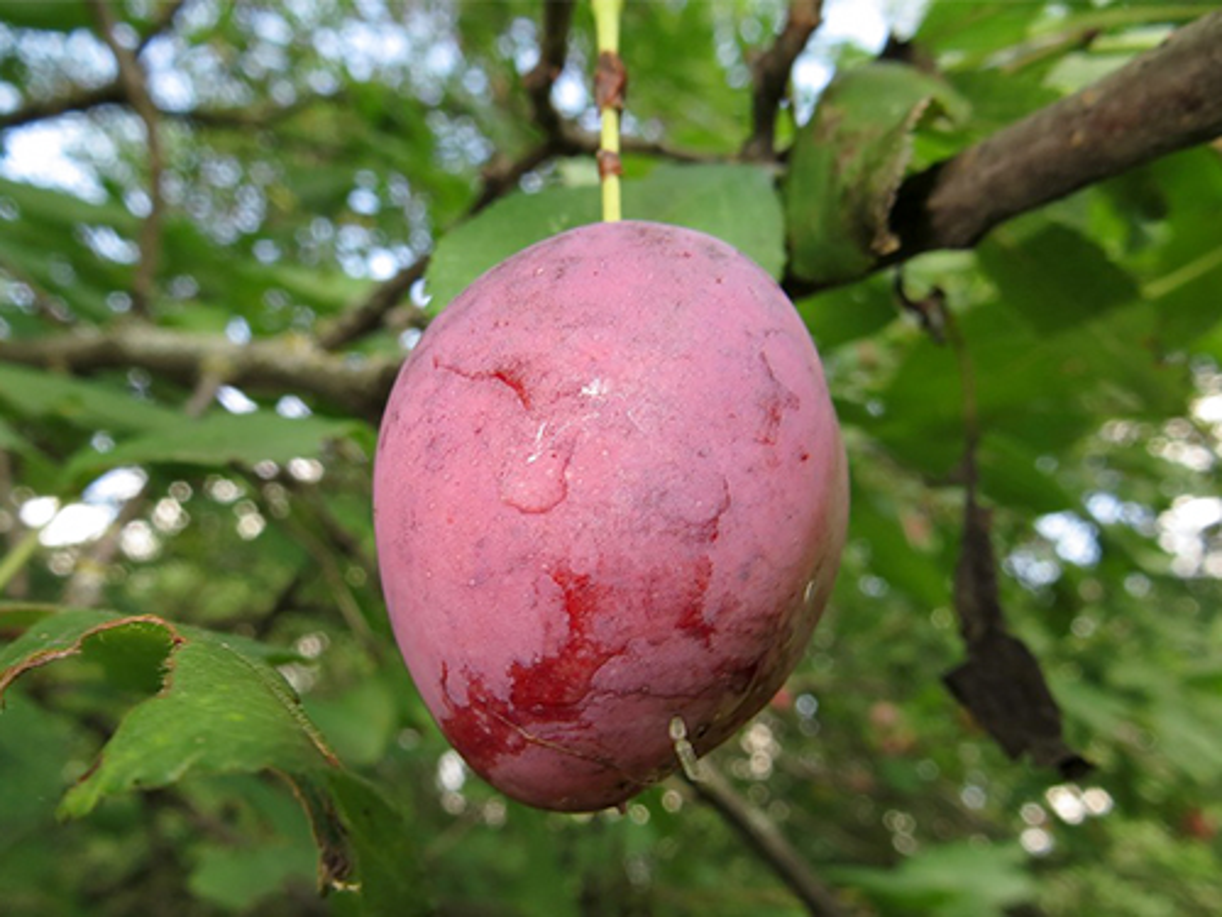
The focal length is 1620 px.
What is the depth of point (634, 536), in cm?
11.8
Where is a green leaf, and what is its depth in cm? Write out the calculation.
Position in the image: (643, 199)
Endpoints: (438, 245), (775, 196)
Size in pixels = sqrt((775 - 438)^2 + (245 - 196)^2) = 341 px
Real size ≈ 3.2 cm
Distance from the camera = focal length * real size / size in pixels = 1620 * 3.2 / 341 = 15.2 cm
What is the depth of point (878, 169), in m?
0.142
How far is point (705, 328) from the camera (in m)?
0.125
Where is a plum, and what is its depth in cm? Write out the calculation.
Position in the image: (609, 507)
Endpoints: (546, 805), (663, 228)
Size in pixels = sqrt((663 - 546)^2 + (805 - 228)^2) = 589 px
Real size ≈ 4.4 cm
Distance from the camera = focal length * real size / size in pixels = 1620 * 4.4 / 589 = 12.1 cm
